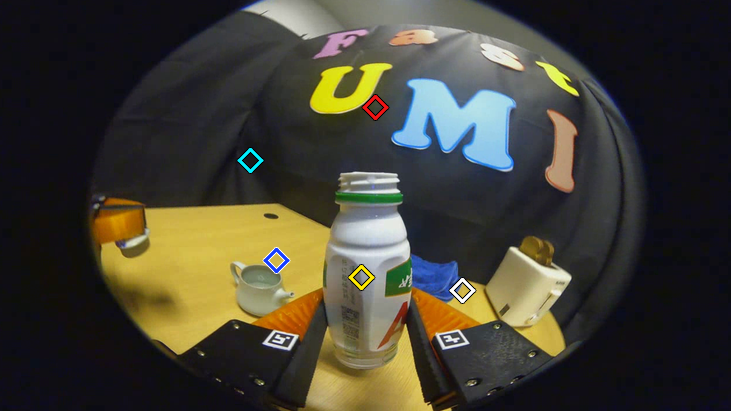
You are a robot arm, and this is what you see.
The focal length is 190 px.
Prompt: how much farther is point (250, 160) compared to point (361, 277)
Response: 0.577 metres.

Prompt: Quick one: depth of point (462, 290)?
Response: 0.396 metres.

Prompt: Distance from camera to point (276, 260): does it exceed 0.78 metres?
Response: No.

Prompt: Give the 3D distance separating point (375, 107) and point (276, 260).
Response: 0.571 metres.

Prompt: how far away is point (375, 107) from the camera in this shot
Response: 0.523 metres.

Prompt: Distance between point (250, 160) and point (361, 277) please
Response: 0.799 metres.

